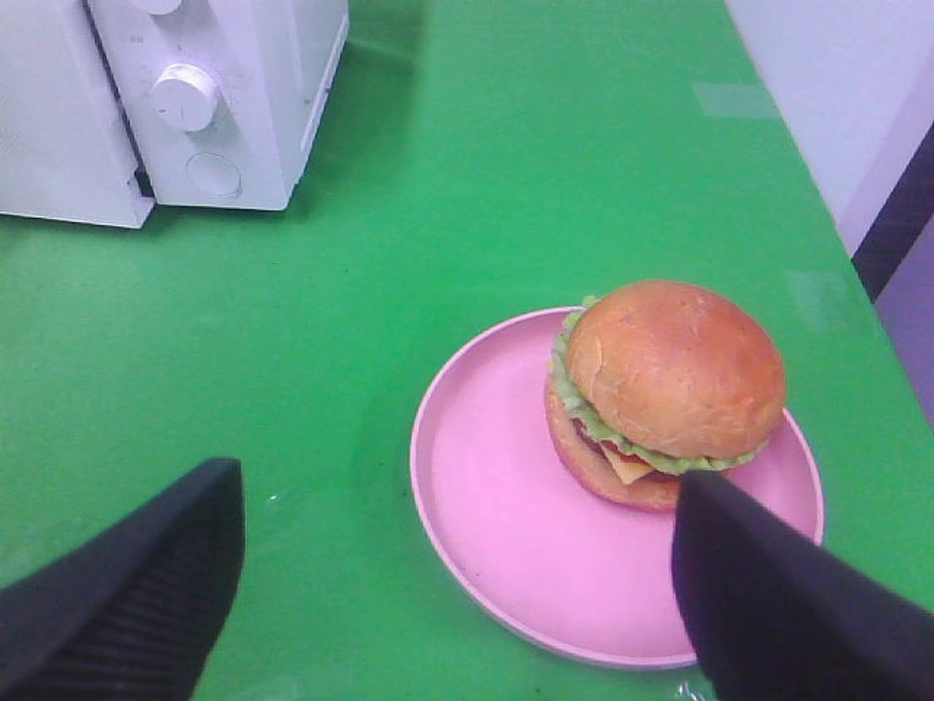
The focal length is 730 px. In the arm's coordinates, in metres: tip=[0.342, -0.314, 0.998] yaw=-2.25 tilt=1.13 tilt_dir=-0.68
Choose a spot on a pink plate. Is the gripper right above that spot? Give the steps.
Pink plate: at (569, 533)
Going straight down, the gripper lands: below the picture
Gap right in the picture ≈ 0.055 m
Gap up in the picture ≈ 0.119 m
Picture right, in the arm's axes = (cos(yaw), sin(yaw)) = (cos(-2.25), sin(-2.25)) = (-0.628, -0.778)
Picture up, in the arm's axes = (-sin(yaw), cos(yaw)) = (0.778, -0.628)
Move = gap right · picture right + gap up · picture up = 0.055 · (-0.628, -0.778) + 0.119 · (0.778, -0.628) = (0.058, -0.118) m
Goal = tip + move = (0.342, -0.314) + (0.058, -0.118) = (0.400, -0.432) m
Distance to move = √(0.058² + (-0.118)²) = 0.131 m
Lined up (within 0.02 m)? 0.131 ≥ 0.02, so no
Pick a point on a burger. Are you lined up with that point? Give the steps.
Burger: at (664, 386)
Going straight down, the gripper lands: below the picture
Gap right in the picture ≈ 0.091 m
Gap up in the picture ≈ 0.145 m
Picture right, in the arm's axes = (cos(yaw), sin(yaw)) = (cos(-2.25), sin(-2.25)) = (-0.628, -0.778)
Picture up, in the arm's axes = (-sin(yaw), cos(yaw)) = (0.778, -0.628)
Move = gap right · picture right + gap up · picture up = 0.091 · (-0.628, -0.778) + 0.145 · (0.778, -0.628) = (0.056, -0.162) m
Goal = tip + move = (0.342, -0.314) + (0.056, -0.162) = (0.398, -0.476) m
Distance to move = √(0.056² + (-0.162)²) = 0.171 m
Lined up (within 0.02 m)? 0.171 ≥ 0.02, so no
